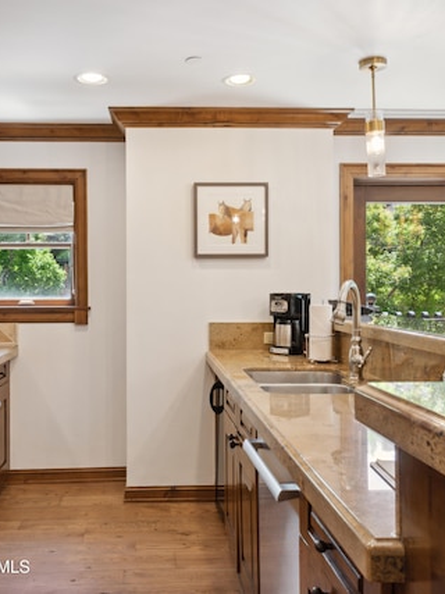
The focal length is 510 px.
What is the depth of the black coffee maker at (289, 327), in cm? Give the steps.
Opposite edges: (289, 292), (289, 354)
Real size: about 37.1 cm
Apparent size = 354 - 292 = 62 px
Distance from the camera = focal length * real size / apparent size = 510 * 37.1 / 62 = 305.2 cm
